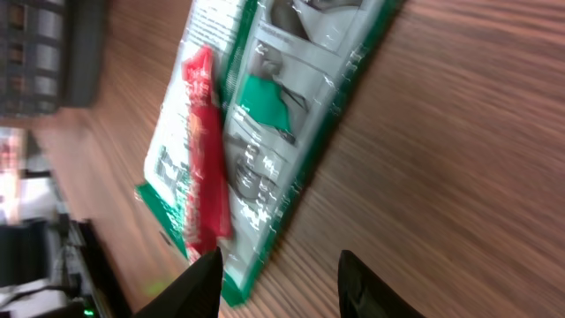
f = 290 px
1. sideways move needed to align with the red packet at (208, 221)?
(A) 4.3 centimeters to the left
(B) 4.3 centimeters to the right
(A) 4.3 centimeters to the left
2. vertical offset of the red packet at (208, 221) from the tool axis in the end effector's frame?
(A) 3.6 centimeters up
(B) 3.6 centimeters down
(B) 3.6 centimeters down
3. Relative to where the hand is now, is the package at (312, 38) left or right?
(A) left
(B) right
(B) right
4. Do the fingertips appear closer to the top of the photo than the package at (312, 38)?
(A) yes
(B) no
(B) no
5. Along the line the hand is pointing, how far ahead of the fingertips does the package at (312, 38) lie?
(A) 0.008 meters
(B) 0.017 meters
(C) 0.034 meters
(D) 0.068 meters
(D) 0.068 meters
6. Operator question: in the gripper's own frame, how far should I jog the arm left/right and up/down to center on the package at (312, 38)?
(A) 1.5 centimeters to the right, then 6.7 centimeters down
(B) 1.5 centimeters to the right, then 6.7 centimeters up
(B) 1.5 centimeters to the right, then 6.7 centimeters up
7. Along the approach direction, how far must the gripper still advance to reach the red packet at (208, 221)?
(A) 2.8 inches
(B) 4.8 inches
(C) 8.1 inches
(A) 2.8 inches
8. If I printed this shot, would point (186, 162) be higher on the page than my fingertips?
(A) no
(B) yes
(B) yes
